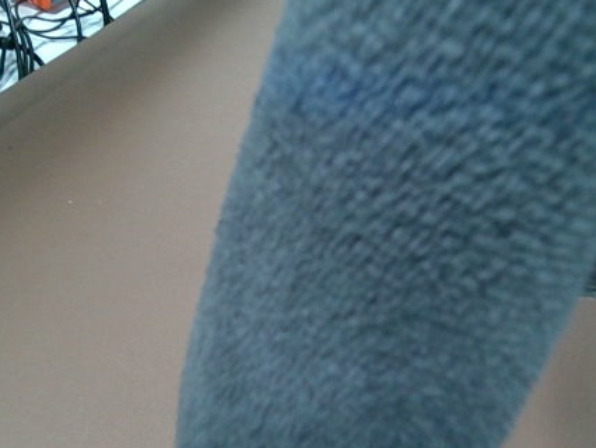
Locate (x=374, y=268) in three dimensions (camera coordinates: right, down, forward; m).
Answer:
(0.014, 0.008, 0.100)

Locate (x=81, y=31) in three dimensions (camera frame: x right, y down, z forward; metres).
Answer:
(-0.265, -0.235, 0.710)

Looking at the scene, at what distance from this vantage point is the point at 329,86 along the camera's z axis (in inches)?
3.68

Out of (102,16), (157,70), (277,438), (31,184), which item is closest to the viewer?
(277,438)

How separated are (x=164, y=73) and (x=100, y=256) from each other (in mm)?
298

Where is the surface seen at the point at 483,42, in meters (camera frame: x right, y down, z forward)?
(0.029, -0.028, 0.085)

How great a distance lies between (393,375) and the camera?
10.3 centimetres

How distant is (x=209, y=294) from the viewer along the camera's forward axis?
0.374 ft

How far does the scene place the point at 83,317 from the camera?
38.5 cm

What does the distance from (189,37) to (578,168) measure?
27.90 inches

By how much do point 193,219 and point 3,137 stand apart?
8.13 inches

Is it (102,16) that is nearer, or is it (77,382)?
(77,382)

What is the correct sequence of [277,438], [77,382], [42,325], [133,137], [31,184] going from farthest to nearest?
[133,137]
[31,184]
[42,325]
[77,382]
[277,438]

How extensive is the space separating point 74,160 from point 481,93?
0.488 m

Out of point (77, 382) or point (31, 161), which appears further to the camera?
point (31, 161)

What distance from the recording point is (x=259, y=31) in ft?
2.528

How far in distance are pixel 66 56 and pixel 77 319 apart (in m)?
0.391

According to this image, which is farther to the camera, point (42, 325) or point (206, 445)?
point (42, 325)

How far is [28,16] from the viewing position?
27.74 inches

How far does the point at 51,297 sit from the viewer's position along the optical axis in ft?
1.295

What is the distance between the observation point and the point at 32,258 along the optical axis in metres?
0.421

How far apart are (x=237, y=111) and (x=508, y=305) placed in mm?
539

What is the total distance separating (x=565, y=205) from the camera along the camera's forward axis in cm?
8.9
